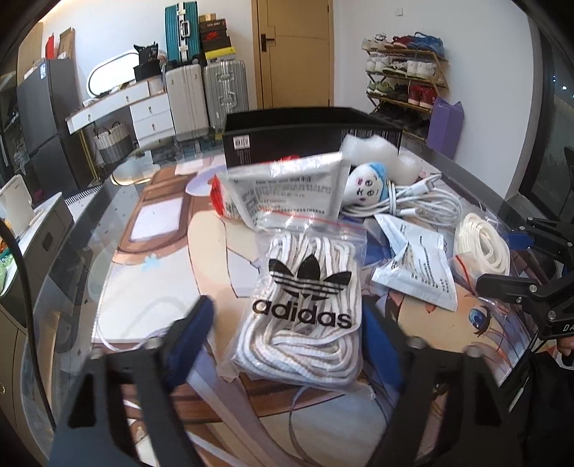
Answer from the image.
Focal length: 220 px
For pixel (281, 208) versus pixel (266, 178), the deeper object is pixel (281, 208).
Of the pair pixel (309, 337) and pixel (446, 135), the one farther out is pixel (446, 135).
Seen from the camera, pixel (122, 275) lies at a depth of fifteen centimetres.
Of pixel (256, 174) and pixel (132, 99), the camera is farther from pixel (132, 99).
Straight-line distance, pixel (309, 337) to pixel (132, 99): two hundred one centimetres.
